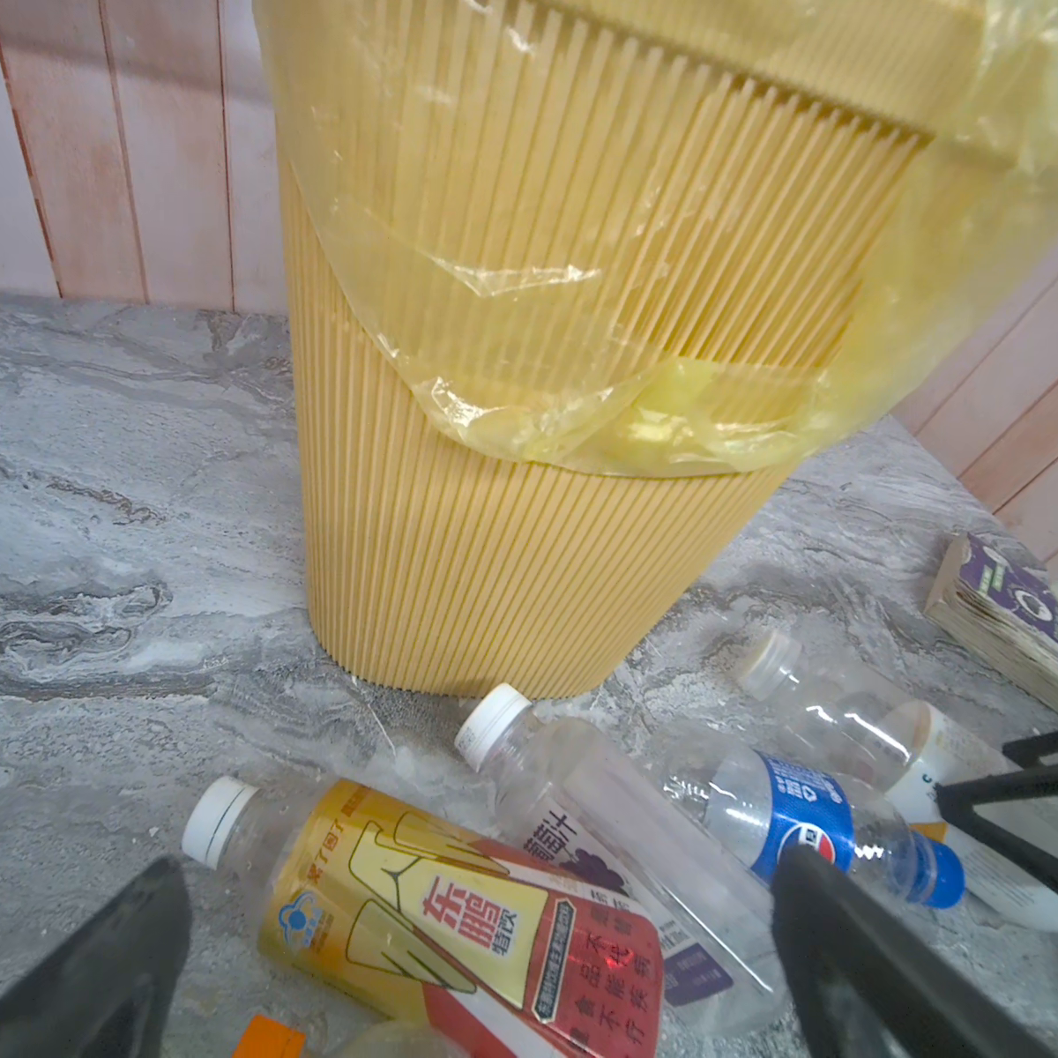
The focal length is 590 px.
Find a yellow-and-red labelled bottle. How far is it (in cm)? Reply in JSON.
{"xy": [424, 916], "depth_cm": 20.6}
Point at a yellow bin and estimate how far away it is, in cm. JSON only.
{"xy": [624, 214], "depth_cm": 14.0}
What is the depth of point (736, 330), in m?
0.166
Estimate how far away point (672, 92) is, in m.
0.123
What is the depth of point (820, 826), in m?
0.274
